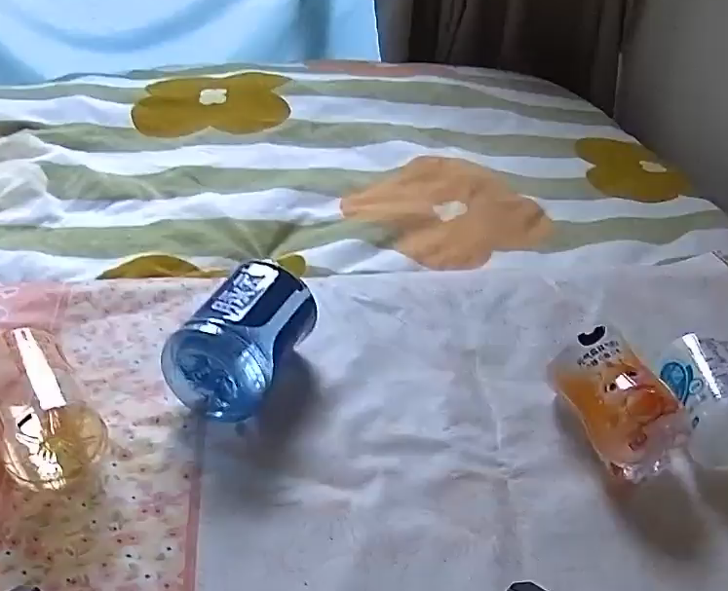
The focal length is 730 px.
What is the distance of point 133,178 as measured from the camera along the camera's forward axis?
0.99 metres

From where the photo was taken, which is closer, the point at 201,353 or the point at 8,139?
the point at 201,353

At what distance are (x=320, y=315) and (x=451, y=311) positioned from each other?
94mm

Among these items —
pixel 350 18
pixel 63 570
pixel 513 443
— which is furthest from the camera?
pixel 350 18

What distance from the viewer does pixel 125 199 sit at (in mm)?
963

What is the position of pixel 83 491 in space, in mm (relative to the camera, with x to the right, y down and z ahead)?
(-153, 104, 364)

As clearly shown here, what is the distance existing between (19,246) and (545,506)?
753mm

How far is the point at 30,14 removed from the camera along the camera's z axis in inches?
56.57

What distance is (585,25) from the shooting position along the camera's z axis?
4.992ft

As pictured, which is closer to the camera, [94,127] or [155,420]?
[155,420]

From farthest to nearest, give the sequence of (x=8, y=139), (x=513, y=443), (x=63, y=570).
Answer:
1. (x=8, y=139)
2. (x=513, y=443)
3. (x=63, y=570)

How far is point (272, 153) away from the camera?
107.0cm

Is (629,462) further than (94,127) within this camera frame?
No

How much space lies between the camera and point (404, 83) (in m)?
1.29

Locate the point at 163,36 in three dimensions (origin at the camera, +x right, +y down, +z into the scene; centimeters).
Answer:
(-43.3, -60.4, 154.1)

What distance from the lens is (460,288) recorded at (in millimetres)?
541

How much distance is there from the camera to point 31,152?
3.369 feet

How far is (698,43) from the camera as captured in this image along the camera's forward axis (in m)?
1.25

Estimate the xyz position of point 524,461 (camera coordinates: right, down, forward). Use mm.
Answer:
(95, 94, 411)

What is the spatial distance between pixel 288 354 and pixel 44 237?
0.57m

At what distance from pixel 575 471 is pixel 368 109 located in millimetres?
902

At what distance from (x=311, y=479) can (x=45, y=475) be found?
0.14 metres

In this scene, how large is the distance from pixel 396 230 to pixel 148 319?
1.631ft
